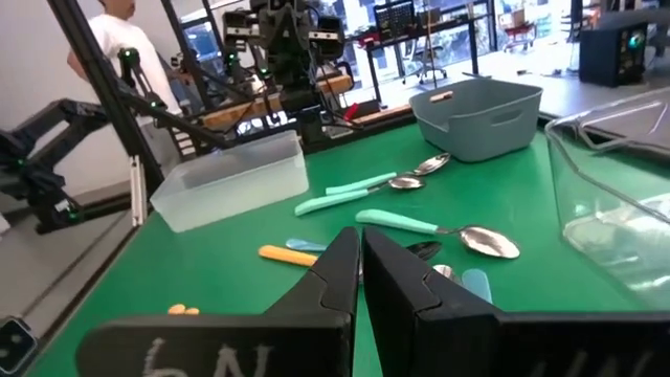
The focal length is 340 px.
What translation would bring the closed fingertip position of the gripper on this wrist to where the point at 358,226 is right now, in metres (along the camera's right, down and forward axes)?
(0.023, 0.037, 0.344)

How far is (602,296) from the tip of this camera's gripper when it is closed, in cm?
23.7

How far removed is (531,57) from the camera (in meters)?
3.53

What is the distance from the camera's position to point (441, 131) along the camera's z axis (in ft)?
1.77

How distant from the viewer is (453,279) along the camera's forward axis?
0.29 m

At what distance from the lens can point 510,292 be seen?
27.2cm

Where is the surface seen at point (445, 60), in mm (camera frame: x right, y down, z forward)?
(1223, -1364, 3694)

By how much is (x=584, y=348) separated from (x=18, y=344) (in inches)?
21.47

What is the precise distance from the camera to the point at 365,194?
523mm

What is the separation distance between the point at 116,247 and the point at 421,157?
0.56m

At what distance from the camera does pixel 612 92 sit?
237.6 cm

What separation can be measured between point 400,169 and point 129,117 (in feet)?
1.78

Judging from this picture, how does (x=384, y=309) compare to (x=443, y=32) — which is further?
(x=443, y=32)

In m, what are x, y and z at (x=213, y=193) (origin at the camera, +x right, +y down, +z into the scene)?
(-0.199, 0.013, 0.561)

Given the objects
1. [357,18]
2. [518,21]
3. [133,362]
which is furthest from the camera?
[518,21]

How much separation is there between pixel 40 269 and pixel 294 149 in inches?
19.19

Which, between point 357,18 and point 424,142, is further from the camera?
point 357,18

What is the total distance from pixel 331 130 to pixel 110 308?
540mm

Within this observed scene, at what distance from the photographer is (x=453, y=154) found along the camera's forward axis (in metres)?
0.54

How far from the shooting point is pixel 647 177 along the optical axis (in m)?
0.34

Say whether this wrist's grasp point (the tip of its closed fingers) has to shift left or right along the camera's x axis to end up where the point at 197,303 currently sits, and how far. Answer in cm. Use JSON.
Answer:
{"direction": "left", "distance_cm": 17.1}

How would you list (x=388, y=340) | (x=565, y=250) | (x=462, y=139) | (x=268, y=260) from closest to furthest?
(x=388, y=340), (x=565, y=250), (x=268, y=260), (x=462, y=139)

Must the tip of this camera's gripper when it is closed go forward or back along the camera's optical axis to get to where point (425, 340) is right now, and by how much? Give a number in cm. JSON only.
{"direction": "back", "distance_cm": 5.2}

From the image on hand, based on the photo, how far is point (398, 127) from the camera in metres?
0.79

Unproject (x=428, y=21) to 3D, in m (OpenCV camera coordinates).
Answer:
(0.967, -1.661, 3.429)

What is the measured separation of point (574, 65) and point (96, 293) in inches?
151.98

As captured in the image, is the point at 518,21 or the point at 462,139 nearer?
the point at 462,139
